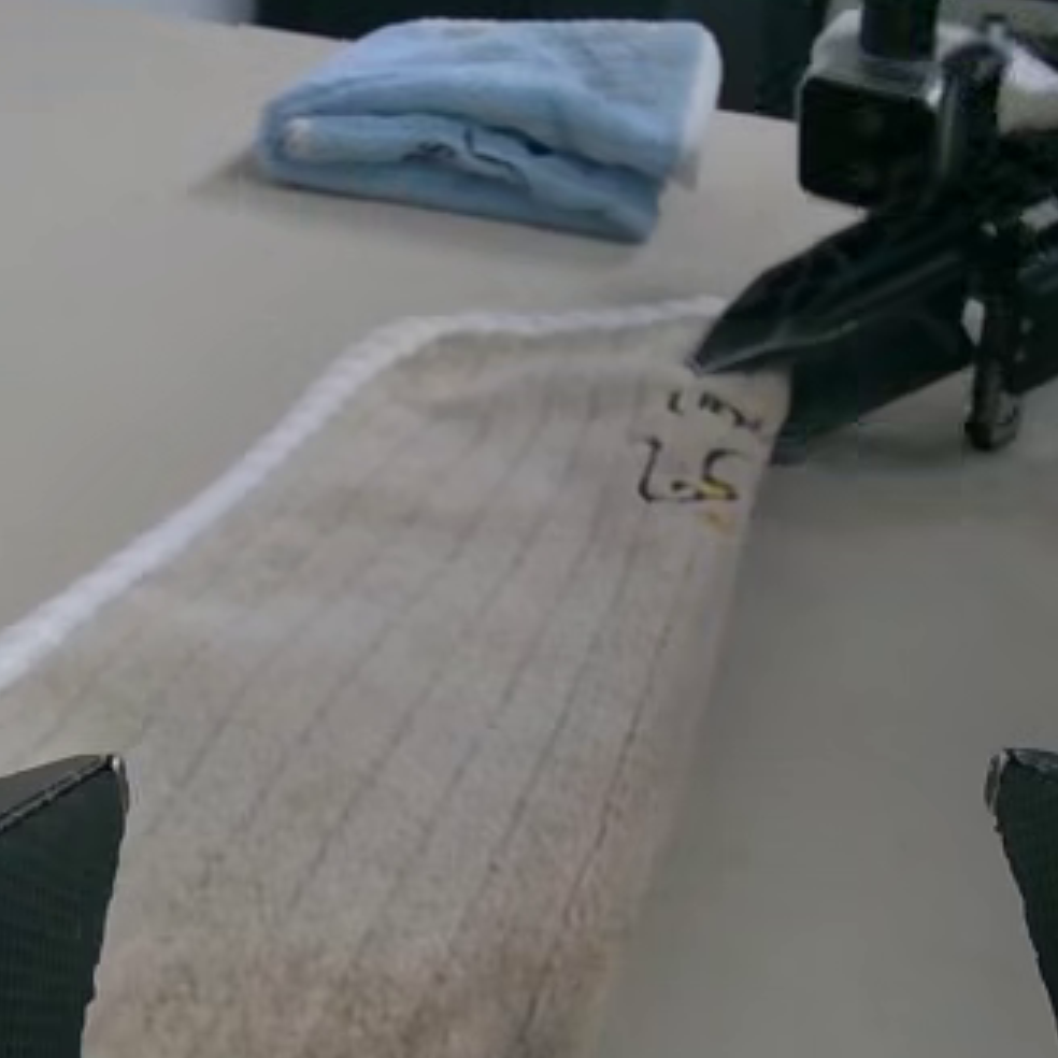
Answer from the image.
**Question:** Please estimate the real-world length of the small light-blue towel seen at (556, 124), taking its longest visible dimension. [cm] Number only.
**Answer:** 14.2

**Question:** Checking: how far is the long beige terry towel seen at (398, 698) from the small light-blue towel seen at (556, 124)? [cm] Number only.
**Answer:** 31.0

**Question:** Camera-to-small light-blue towel seen at (556, 124) range? [cm] Number only.
**Answer:** 44.1

